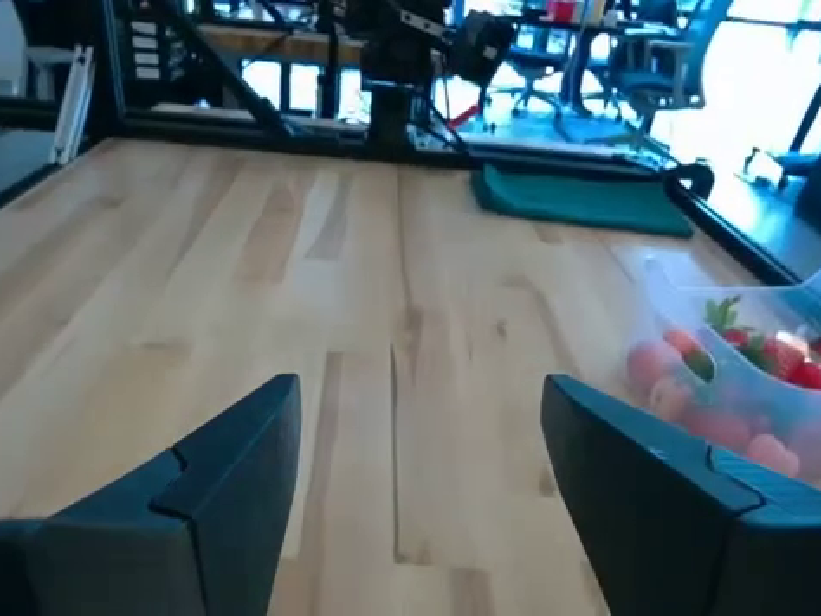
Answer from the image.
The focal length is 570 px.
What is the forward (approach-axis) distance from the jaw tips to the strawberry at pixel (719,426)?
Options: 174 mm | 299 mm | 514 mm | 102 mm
174 mm
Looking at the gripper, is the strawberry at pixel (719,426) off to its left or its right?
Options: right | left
right
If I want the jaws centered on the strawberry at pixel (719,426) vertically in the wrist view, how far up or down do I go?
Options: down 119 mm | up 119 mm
down 119 mm
